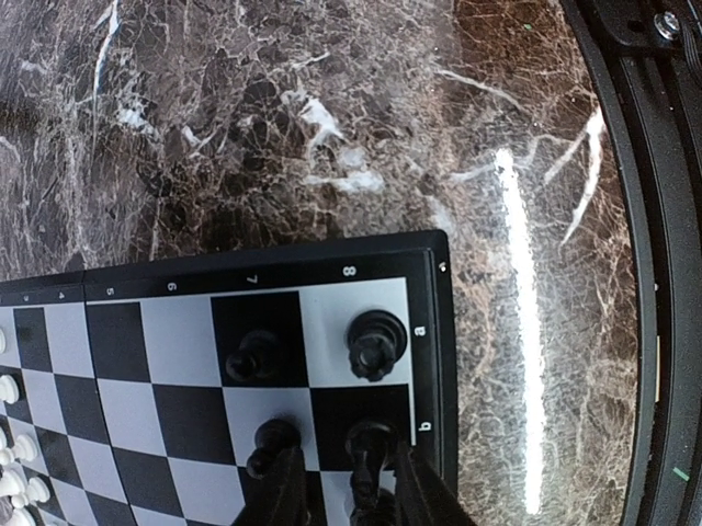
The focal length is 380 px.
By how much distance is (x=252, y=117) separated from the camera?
0.446 feet

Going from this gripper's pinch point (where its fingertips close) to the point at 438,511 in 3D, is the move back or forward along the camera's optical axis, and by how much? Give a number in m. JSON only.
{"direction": "back", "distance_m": 0.032}

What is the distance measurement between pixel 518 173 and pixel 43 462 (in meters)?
0.267

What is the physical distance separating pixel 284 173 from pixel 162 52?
0.092 m

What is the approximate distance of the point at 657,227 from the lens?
111 millimetres

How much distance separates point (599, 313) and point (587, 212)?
38 millimetres

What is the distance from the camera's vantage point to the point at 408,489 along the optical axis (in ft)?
0.247

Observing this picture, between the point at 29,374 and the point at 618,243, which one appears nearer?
the point at 618,243

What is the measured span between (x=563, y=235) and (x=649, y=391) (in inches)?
3.07

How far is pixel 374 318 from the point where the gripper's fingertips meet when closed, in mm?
42

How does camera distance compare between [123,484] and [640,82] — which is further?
[123,484]

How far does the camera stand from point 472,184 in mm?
123

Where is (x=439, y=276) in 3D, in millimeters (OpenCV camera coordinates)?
(29, 4, 109)

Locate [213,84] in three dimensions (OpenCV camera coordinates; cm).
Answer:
(-5.3, -7.5, 13.9)

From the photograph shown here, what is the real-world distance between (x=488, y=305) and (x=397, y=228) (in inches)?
1.63

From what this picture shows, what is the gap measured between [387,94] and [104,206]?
0.132 meters

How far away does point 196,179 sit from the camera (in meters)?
0.140

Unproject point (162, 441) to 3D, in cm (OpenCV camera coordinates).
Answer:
(-7.0, 7.0, 12.6)

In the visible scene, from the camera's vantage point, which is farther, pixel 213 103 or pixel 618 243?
pixel 213 103

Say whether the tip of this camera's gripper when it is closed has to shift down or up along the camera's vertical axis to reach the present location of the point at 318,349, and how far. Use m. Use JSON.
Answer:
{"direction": "up", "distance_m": 0.028}

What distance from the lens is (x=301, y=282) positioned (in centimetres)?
11.6

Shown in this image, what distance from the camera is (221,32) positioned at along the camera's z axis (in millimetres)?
139

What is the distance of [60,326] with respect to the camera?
0.442 feet

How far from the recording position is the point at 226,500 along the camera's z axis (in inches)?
4.80

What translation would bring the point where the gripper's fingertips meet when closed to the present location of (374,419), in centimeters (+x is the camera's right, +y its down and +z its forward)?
(0.8, -0.5, 2.0)
